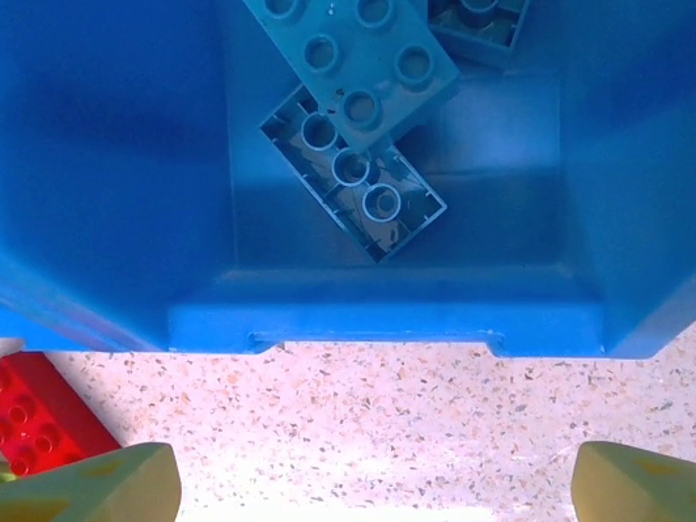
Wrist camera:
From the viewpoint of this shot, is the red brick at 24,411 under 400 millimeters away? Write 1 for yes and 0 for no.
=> 1
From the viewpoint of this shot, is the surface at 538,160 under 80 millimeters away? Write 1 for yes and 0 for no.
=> 0
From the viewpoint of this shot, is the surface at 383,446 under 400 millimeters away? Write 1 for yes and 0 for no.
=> 1
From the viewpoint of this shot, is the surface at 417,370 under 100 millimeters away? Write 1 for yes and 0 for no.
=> 0
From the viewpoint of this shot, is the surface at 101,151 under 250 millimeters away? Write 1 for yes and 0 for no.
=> 1
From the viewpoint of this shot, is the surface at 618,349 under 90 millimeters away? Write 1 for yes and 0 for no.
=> 0
